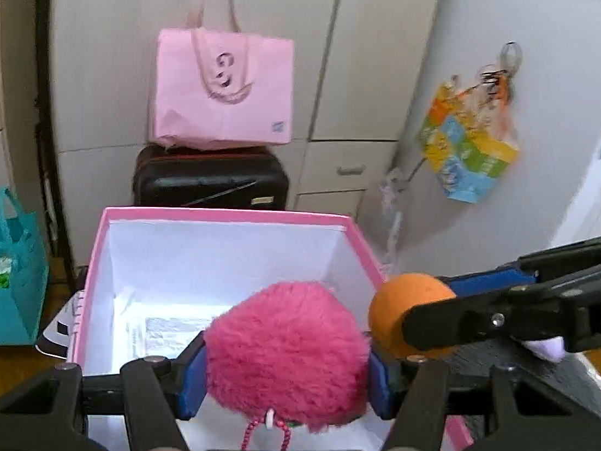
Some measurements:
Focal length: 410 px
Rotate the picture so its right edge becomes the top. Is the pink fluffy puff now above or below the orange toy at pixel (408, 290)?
Below.

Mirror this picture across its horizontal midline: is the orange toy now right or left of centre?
Right.

